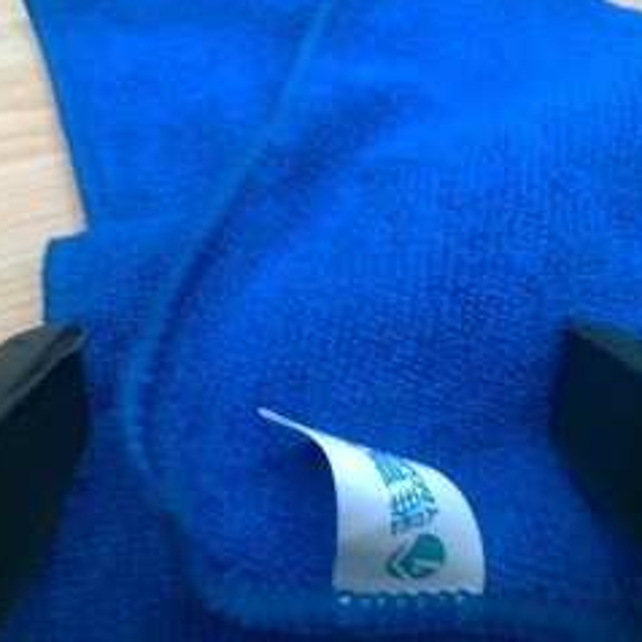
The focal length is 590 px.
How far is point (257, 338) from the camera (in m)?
0.098
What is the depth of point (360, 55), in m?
0.143
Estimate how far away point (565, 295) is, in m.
0.097
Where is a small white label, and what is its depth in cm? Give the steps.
Location: (408, 540)
Opposite edges: (339, 589), (387, 454)
Size in the image = sqrt((387 - 339)^2 + (589 - 454)^2) = 143 px
Real size: about 2.1 cm
Depth = focal length * real size / size in the image = 590 * 2.1 / 143 = 8.7 cm
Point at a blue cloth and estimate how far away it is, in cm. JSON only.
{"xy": [397, 176], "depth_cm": 11.4}
